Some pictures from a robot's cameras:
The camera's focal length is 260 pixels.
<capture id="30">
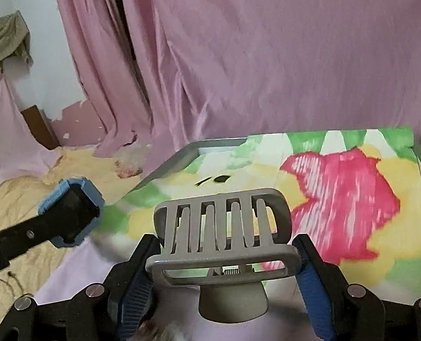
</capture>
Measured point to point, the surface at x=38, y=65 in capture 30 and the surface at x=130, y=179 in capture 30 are 1643mm apart.
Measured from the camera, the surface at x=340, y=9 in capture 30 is 676mm away.
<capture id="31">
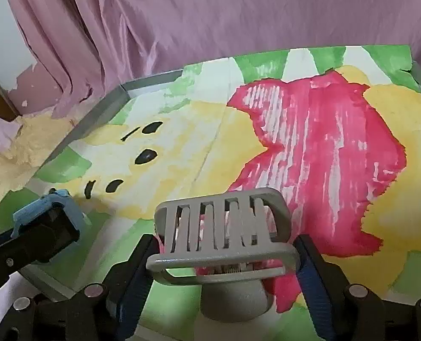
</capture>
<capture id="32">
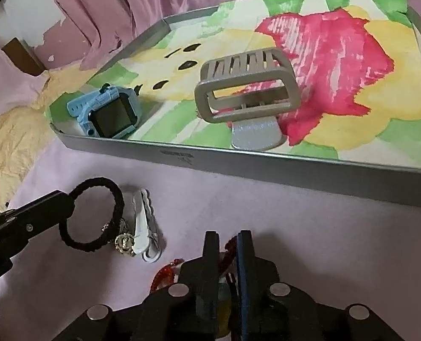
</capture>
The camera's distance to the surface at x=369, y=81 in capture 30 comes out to 744mm.
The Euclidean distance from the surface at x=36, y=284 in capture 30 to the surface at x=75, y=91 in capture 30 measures 1547mm.
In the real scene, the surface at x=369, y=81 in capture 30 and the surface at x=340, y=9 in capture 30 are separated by 272mm, point to point.
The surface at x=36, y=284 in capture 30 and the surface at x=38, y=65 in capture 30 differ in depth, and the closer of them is the surface at x=36, y=284 in capture 30.
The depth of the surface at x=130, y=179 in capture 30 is 1206mm.
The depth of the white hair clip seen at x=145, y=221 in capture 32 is 156mm.
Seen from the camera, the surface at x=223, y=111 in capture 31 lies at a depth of 240mm.
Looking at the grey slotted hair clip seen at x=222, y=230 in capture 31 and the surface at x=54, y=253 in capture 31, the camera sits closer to the grey slotted hair clip seen at x=222, y=230 in capture 31.
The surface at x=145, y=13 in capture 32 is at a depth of 902mm.
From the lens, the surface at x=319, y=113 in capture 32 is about 163mm away.
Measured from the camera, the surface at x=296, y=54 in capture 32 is 222mm away.
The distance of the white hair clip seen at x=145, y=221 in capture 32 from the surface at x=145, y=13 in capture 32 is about 1032mm.
